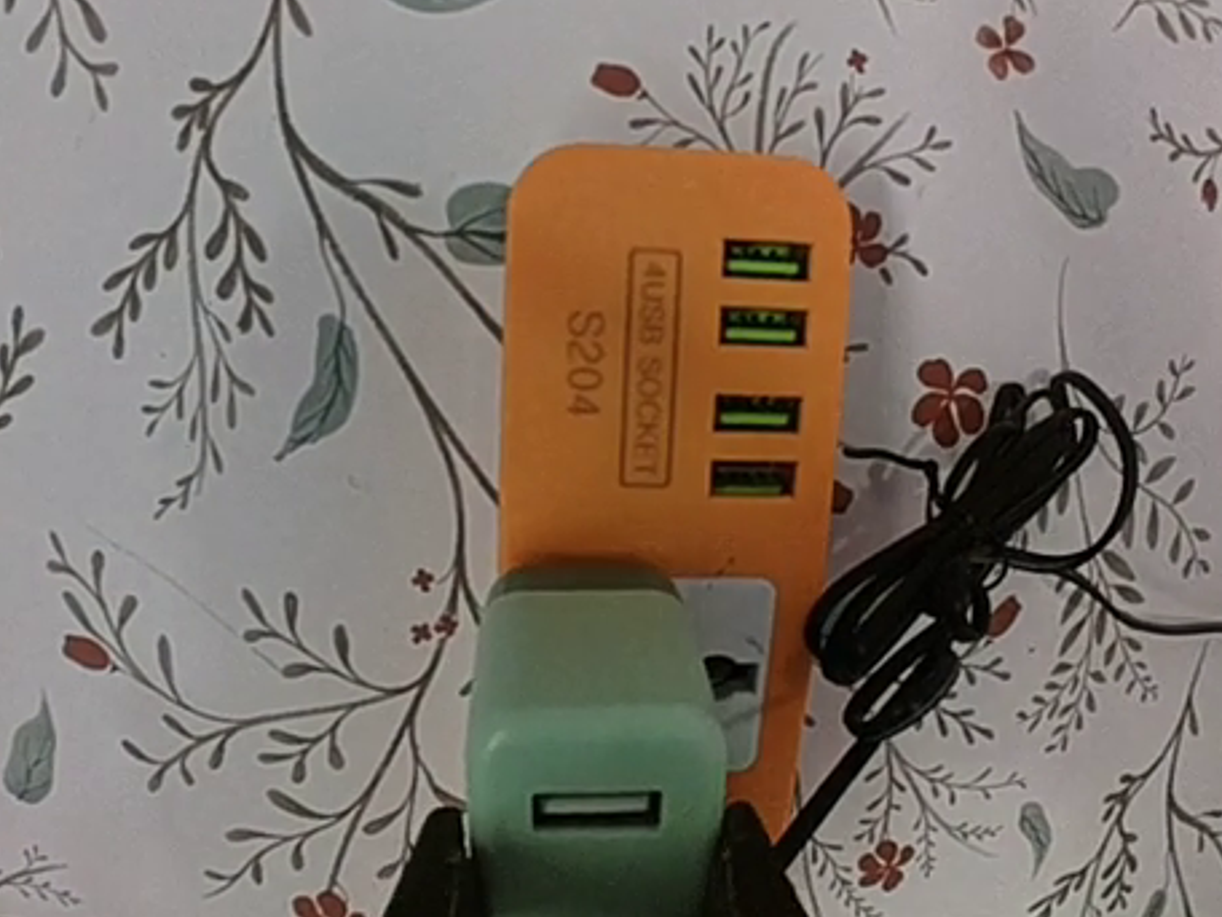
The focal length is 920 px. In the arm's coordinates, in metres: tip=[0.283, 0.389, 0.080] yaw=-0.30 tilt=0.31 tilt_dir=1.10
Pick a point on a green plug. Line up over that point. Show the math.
Green plug: at (582, 773)
Where the gripper would land: (566, 620)
Error right in the picture ≈ -0.001 m
Error up in the picture ≈ 0.017 m, after correcting for the viewing angle (in raw pixels, the point is below the landing spot)
Picture right, in the arm's axes = (cos(yaw), sin(yaw)) = (cos(-0.30), sin(-0.30)) = (0.955, -0.296)
Picture up, in the arm's axes = (-sin(yaw), cos(yaw)) = (0.296, 0.955)
Move = error right · picture right + error up · picture up = -0.001 · (0.955, -0.296) + 0.017 · (0.296, 0.955) = (0.004, 0.017) m
Goal = tip + move = (0.283, 0.389) + (0.004, 0.017) = (0.287, 0.406) m
Length of the move = √(0.004² + 0.017²) = 0.017 m
Lined up to begin with (within 0.02 m)? 0.017 < 0.02, so yes
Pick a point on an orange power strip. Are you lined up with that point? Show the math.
Orange power strip: at (647, 384)
Where the gripper would land: (566, 620)
Error right in the picture ≈ 0.011 m
Error up in the picture ≈ 0.048 m
Picture right, in the arm's axes = (cos(yaw), sin(yaw)) = (cos(-0.30), sin(-0.30)) = (0.955, -0.296)
Picture up, in the arm's axes = (-sin(yaw), cos(yaw)) = (0.296, 0.955)
Move = error right · picture right + error up · picture up = 0.011 · (0.955, -0.296) + 0.048 · (0.296, 0.955) = (0.025, 0.043) m
Goal = tip + move = (0.283, 0.389) + (0.025, 0.043) = (0.308, 0.432) m
Length of the move = √(0.025² + 0.043²) = 0.050 m
Lined up (within 0.02 m)? 0.050 ≥ 0.02, so no
